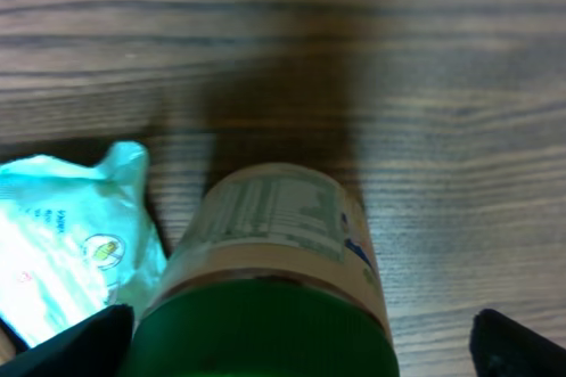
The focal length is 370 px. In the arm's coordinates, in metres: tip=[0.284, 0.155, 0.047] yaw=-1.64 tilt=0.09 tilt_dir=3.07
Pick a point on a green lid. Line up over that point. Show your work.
Green lid: at (268, 334)
Spot straight below the gripper: (304, 212)
Error right in the image ≈ -0.006 m
Error up in the image ≈ 0.024 m, after correcting for the viewing angle (in raw pixels, the point is below the landing spot)
Image right, in the arm's axes = (cos(yaw), sin(yaw)) = (cos(-1.64), sin(-1.64)) = (-0.069, -0.998)
Image up, in the arm's axes = (-sin(yaw), cos(yaw)) = (0.998, -0.069)
Move = error right × image right + error up × image up = -0.006 × (-0.069, -0.998) + 0.024 × (0.998, -0.069) = (0.024, 0.004) m
Goal = tip + move = (0.284, 0.155) + (0.024, 0.004) = (0.308, 0.159) m
Length of the move = √(0.024² + 0.004²) = 0.024 m
Lined up already (within 0.02 m)? 0.024 ≥ 0.02, so no
